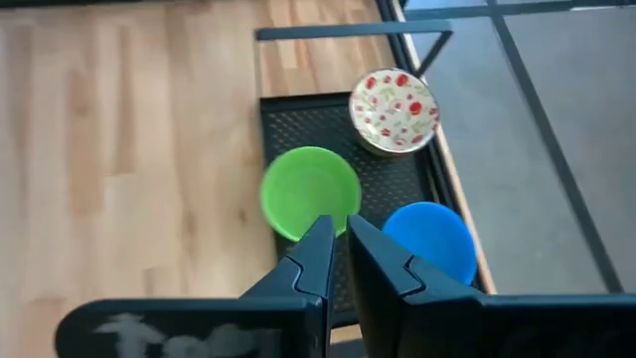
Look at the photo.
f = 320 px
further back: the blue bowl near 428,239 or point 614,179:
Point 614,179.
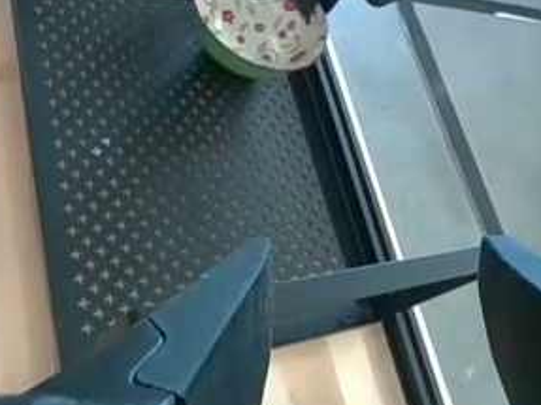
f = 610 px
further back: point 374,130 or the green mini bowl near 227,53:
Point 374,130.
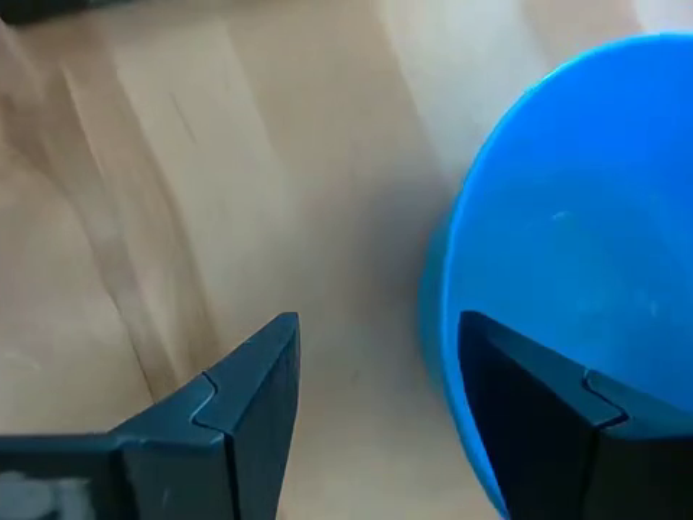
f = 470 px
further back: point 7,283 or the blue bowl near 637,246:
The blue bowl near 637,246.
